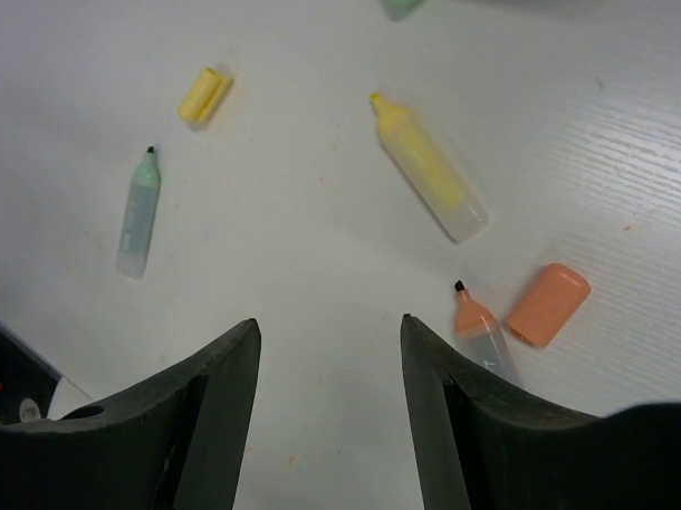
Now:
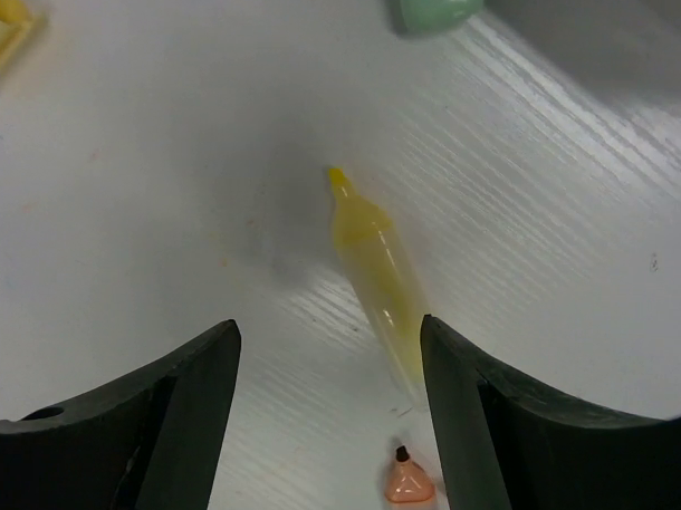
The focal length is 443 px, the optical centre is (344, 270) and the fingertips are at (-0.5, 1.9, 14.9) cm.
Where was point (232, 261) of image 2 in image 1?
[326, 176]
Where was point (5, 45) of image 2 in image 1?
[215, 89]
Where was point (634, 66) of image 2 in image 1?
out of view
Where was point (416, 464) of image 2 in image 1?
[474, 296]
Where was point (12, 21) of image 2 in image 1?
[218, 76]
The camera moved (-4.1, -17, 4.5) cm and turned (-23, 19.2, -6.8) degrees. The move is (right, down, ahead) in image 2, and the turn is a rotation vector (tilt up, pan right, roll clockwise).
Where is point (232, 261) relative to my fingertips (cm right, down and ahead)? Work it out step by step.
In image 1: (326, 176)
Lens distortion: small
With the camera's turn undone = (326, 176) rotated by (23, -19.2, 6.8) degrees = (175, -71)
Disparity in y = -71 - 261 = -332 px
Pixels from centre = -71 - 270 = -341 px
Depth = (focal length * move down - pixels from centre * move ahead) / disparity = (443 * (-17) - (-341) * 4.5) / (-332) = (-7531 - (-1534.5)) / (-332) = -5996.5 / (-332) = 18.1 cm
Right of the camera = (x - centre x) * depth / focal length = (232 - 344) * 18.1 / 443 = -4.6 cm
Down from the camera = (y - centre y) * depth / focal length = (261 - 270) * 18.1 / 443 = -0.4 cm
Offset = (right, down, depth) - fingertips = (-4.6, -0.4, 18.1) - (-0.5, 1.9, 14.9) = (-4.1, -2.3, 3.2) cm
Between the fingers? no
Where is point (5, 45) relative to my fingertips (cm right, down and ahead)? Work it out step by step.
In image 1: (215, 89)
Lens distortion: small
With the camera's turn undone = (215, 89) rotated by (23, -19.2, 6.8) degrees = (-11, -295)
Disparity in y = -295 - 45 = -340 px
Pixels from centre = -295 - 270 = -565 px
Depth = (focal length * move down - pixels from centre * move ahead) / disparity = (443 * (-17) - (-565) * 4.5) / (-340) = (-7531 - (-2542.5)) / (-340) = -4988.5 / (-340) = 14.7 cm
Right of the camera ~ -11.4 cm
Down from the camera ~ -7.6 cm
Offset = (right, down, depth) - fingertips = (-11.4, -7.6, 14.7) - (-0.5, 1.9, 14.9) = (-10.9, -9.5, -0.2) cm
Between the fingers? no
